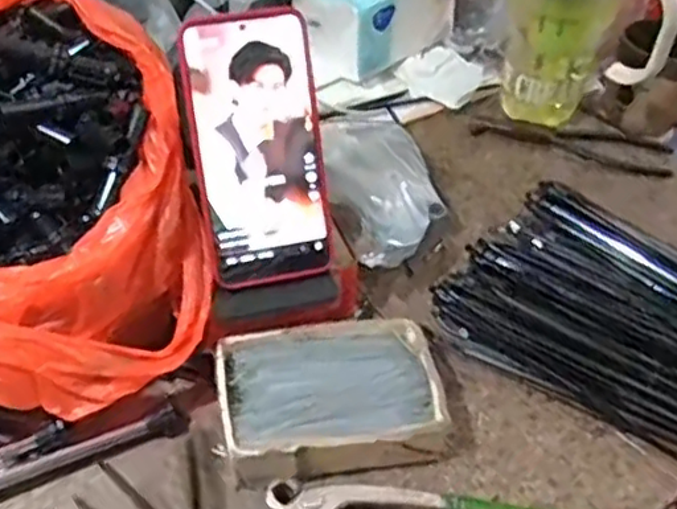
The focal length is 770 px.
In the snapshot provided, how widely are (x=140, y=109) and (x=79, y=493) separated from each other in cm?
22.7

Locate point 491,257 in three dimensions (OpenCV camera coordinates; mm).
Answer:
(110, 2, 562)

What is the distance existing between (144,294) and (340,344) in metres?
0.127

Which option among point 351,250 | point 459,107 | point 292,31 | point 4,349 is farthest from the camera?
point 459,107

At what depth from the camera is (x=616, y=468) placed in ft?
1.535

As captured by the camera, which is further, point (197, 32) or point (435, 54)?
point (435, 54)

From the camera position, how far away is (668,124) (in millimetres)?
814

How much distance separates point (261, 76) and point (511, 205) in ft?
0.928

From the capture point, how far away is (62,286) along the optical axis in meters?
0.414

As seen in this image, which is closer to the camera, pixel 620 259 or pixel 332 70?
pixel 620 259

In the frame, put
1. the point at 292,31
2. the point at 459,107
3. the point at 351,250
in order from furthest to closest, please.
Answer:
the point at 459,107 → the point at 351,250 → the point at 292,31

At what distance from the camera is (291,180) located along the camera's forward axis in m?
0.474

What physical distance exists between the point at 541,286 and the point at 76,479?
332 mm

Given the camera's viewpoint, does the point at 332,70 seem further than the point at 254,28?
Yes

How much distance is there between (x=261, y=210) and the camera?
0.474 metres

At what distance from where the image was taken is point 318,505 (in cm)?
42.5

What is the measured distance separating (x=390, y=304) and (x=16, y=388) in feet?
0.856

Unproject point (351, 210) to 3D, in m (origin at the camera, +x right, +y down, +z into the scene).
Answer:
(0.009, -0.030, 0.536)

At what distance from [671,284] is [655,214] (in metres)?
0.110

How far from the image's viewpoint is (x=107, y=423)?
48.7 centimetres

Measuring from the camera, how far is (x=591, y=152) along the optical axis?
69.8 centimetres

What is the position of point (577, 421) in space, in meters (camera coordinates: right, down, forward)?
(0.149, 0.104, 0.494)

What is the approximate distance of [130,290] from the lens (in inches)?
17.52
